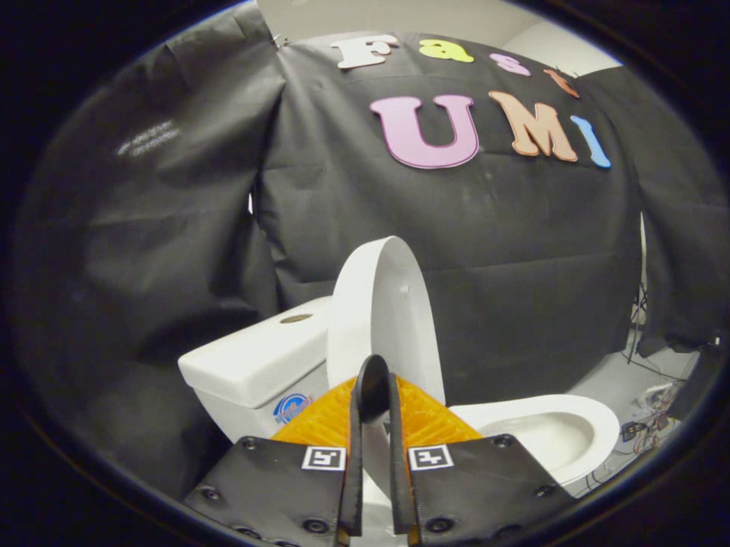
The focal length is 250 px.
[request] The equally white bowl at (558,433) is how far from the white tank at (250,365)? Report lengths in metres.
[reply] ~0.523 m
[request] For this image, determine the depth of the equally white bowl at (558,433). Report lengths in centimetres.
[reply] ~25.4 cm
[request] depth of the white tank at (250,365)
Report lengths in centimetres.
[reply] ~15.9 cm
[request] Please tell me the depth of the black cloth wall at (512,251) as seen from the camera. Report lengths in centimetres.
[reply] ~60.8 cm
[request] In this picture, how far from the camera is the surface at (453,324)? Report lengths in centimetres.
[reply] ~63.8 cm
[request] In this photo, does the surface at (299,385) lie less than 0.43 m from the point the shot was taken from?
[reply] yes
